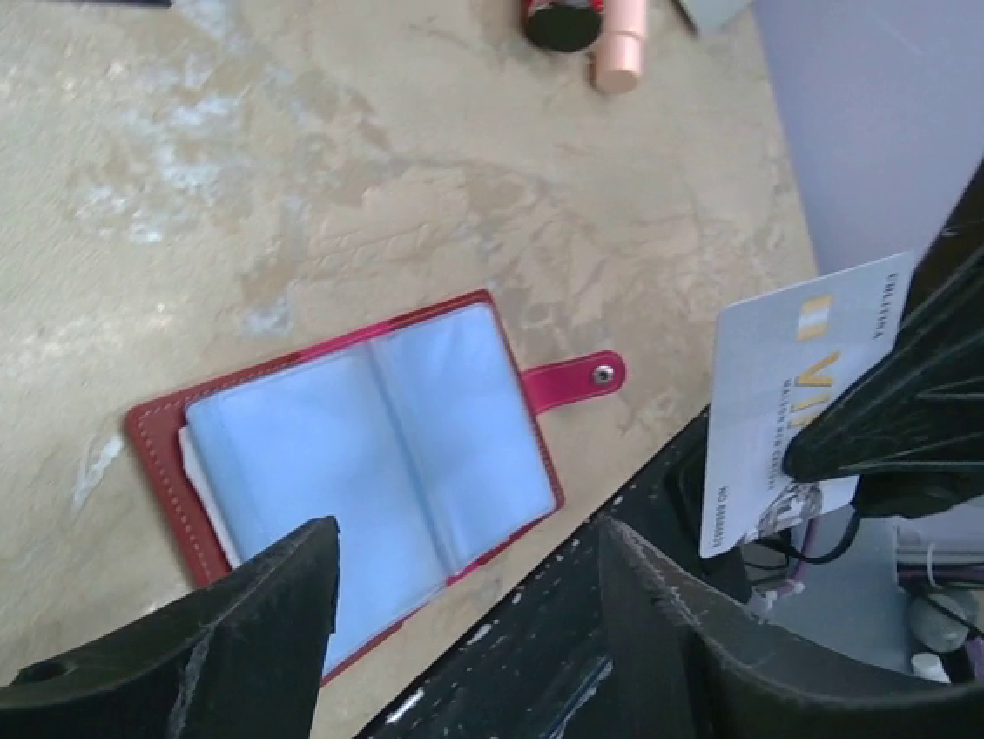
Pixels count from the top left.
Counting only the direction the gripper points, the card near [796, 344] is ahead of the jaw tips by 4cm.
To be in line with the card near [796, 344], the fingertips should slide 8cm to the right.
